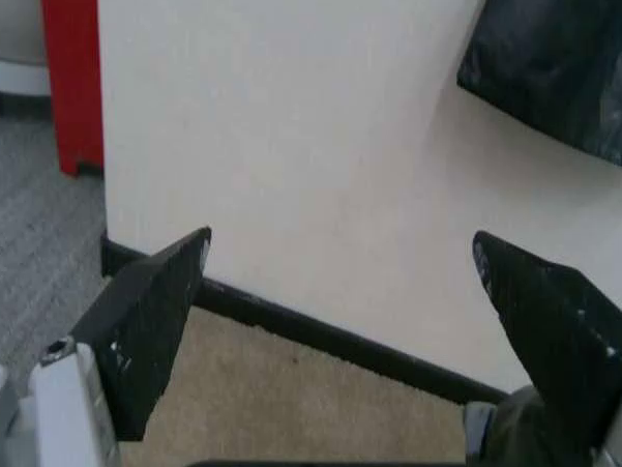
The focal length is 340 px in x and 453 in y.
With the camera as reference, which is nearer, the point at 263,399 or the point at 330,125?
the point at 330,125

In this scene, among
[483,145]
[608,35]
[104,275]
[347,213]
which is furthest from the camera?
[104,275]

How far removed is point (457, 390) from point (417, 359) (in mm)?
100

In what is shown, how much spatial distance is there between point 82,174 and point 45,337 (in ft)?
1.01

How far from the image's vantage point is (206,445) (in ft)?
1.49

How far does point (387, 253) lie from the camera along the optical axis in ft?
1.66

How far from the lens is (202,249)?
0.400 feet

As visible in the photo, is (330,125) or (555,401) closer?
(555,401)

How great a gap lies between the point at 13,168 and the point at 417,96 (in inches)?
29.02

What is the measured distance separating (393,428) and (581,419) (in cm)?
54.2

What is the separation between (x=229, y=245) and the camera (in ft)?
1.73

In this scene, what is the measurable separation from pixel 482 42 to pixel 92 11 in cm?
56.1

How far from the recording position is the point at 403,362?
1.985 ft

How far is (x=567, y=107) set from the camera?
1.019 ft

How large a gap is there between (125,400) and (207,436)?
43.7 centimetres

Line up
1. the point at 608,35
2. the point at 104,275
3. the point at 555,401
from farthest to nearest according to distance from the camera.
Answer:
the point at 104,275, the point at 608,35, the point at 555,401

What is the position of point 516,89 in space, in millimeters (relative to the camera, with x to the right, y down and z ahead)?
(202, -105, 323)

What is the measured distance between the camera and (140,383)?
83 millimetres

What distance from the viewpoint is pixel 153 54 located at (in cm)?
40.6

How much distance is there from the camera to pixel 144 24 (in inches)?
15.43

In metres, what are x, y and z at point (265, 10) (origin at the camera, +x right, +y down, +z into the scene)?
(-0.050, -0.186, 0.374)

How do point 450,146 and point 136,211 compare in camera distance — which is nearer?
point 450,146

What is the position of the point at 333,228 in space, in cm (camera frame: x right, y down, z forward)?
(3.5, -0.5, 49.6)
